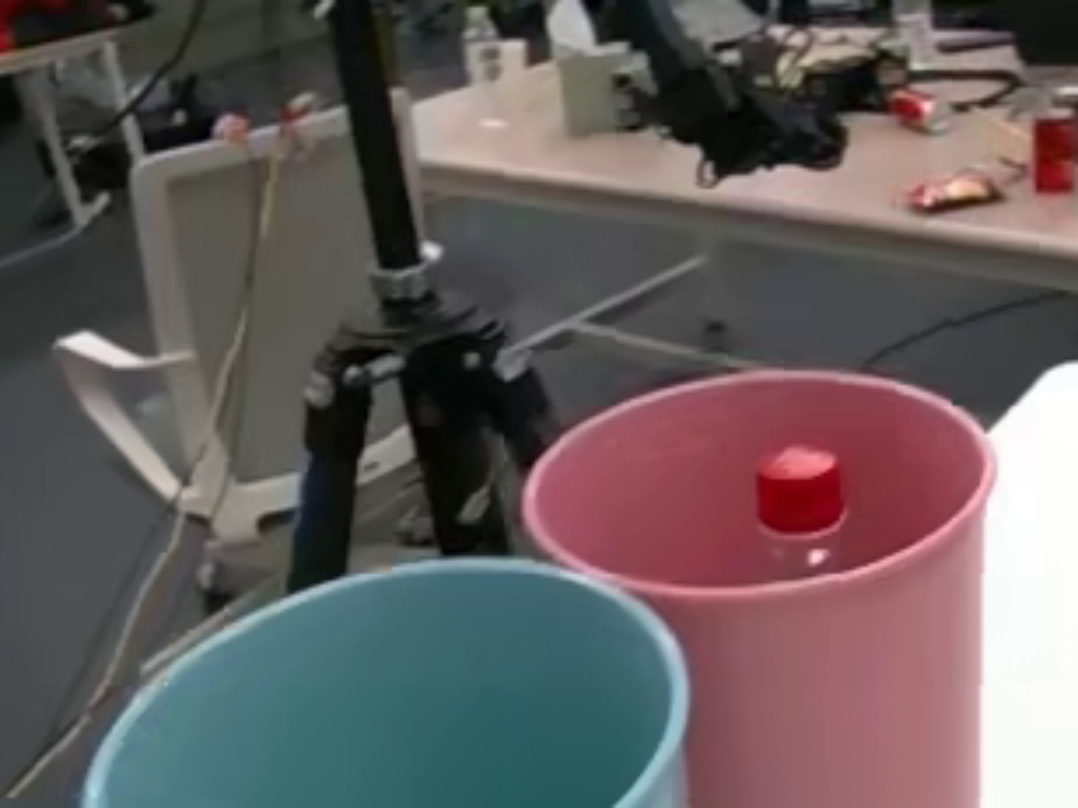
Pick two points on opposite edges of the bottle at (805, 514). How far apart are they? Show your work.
Real span ≈ 3.2 cm
Edges: (757, 514), (845, 514)
Span in the image = 845 - 757 = 88 px
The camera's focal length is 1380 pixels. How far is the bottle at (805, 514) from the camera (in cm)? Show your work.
Distance = focal length × real span / span in the image = 1380 × 3.2 / 88 = 50.2 cm
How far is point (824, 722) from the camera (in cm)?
43.6
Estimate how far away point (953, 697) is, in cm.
46.6
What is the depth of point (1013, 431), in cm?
96.5
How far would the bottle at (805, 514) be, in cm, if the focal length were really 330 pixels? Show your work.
Distance = focal length × real span / span in the image = 330 × 3.2 / 88 = 12.0 cm
